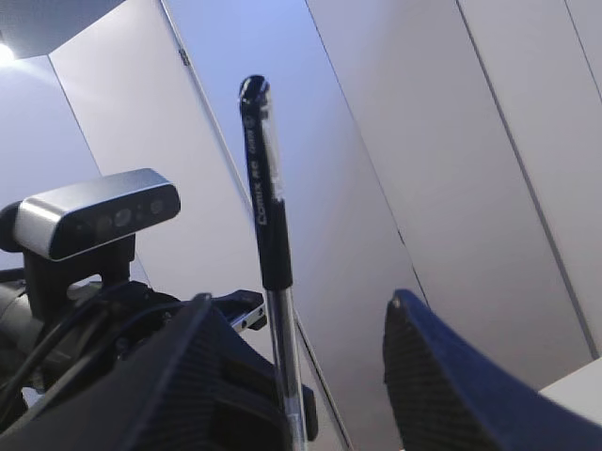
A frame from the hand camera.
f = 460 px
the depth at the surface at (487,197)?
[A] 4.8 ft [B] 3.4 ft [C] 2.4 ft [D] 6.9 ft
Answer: [A] 4.8 ft
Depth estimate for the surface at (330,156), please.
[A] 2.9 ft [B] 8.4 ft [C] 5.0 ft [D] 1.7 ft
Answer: [C] 5.0 ft
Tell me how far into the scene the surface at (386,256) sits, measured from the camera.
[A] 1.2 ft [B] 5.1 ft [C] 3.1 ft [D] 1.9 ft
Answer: [B] 5.1 ft
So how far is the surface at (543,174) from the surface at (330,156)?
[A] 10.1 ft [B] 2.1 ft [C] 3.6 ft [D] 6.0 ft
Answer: [B] 2.1 ft
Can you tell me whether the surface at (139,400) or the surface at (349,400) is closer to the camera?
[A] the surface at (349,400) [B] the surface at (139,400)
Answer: [B] the surface at (139,400)
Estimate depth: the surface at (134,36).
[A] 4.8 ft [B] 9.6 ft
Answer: [A] 4.8 ft
